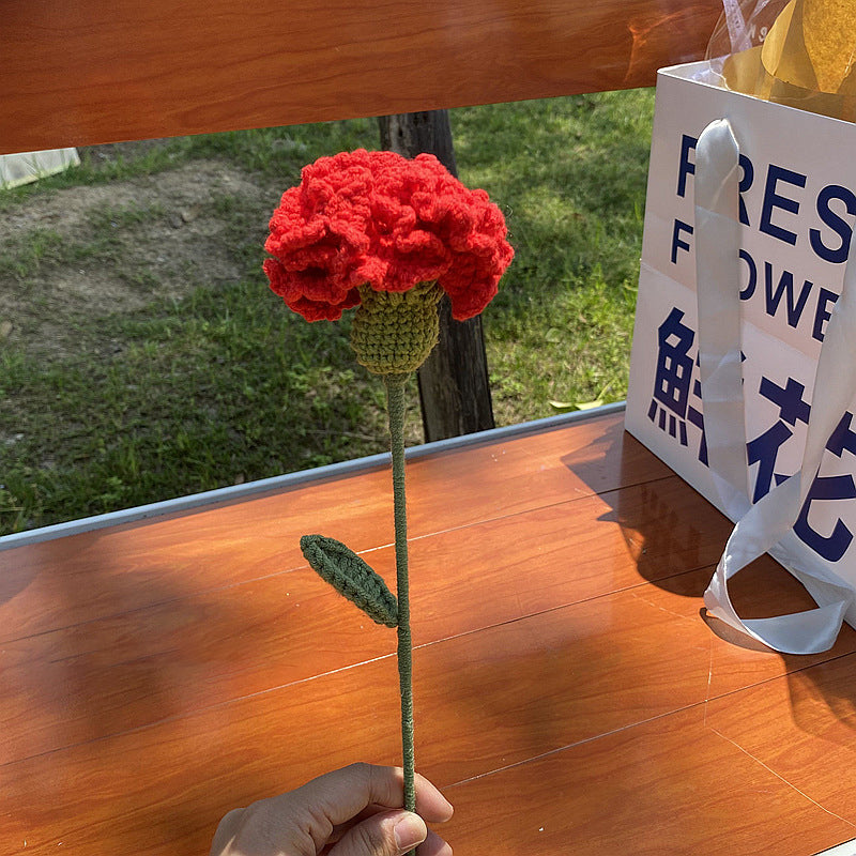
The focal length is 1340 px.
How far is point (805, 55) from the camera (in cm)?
74.6
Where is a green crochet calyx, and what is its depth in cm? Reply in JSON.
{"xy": [396, 327], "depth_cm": 53.2}
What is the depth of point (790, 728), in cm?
71.2
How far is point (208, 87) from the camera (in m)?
0.815
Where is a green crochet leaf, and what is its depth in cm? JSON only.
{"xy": [351, 578], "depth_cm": 56.8}
